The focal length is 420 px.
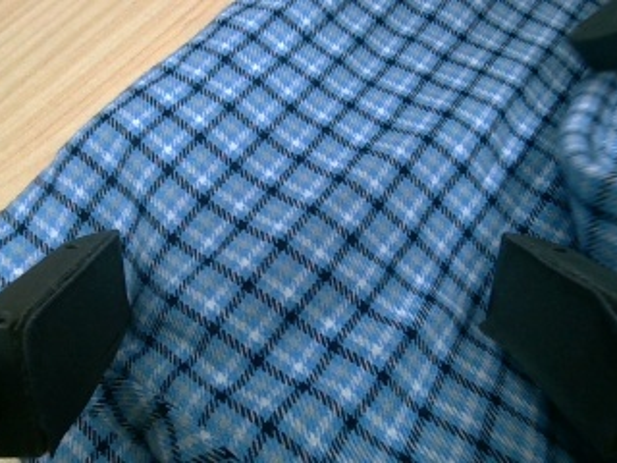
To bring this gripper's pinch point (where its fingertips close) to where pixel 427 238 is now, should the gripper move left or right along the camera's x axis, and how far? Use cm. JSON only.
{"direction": "right", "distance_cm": 2.7}

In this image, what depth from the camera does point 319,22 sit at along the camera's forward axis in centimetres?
12.0

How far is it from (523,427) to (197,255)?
0.241 ft

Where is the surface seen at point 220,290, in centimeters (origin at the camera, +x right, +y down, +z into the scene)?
(-1.9, 1.2, 8.7)

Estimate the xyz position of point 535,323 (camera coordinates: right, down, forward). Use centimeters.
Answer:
(4.1, 1.7, 7.9)

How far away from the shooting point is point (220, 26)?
0.116 meters

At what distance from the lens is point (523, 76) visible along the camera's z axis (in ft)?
0.401

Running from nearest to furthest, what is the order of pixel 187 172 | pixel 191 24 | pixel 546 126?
pixel 187 172 → pixel 546 126 → pixel 191 24

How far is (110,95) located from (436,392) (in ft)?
0.411

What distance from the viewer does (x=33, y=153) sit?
0.118m

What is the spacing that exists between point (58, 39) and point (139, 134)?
79mm

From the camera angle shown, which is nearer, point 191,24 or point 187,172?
point 187,172

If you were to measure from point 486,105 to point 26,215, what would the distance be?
0.383 ft

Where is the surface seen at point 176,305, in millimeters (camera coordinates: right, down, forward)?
(-28, 16, 86)

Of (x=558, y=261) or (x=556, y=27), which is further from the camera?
(x=556, y=27)

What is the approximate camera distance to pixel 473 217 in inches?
4.10

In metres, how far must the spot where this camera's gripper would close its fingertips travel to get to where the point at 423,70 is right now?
0.062

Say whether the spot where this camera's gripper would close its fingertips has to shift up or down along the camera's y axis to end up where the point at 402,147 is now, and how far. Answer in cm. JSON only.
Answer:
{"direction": "up", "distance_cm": 2.7}

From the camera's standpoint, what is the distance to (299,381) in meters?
0.083

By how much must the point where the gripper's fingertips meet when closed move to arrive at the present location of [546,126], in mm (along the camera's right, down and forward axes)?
(64, -35, 5)

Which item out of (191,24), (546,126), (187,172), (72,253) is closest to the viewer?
(72,253)

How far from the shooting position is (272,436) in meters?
0.079

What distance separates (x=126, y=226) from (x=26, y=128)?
6.4 centimetres

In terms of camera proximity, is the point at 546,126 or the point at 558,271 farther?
the point at 546,126

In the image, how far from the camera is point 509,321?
0.279 feet

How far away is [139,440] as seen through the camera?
0.076 metres

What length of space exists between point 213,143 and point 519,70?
0.292 ft
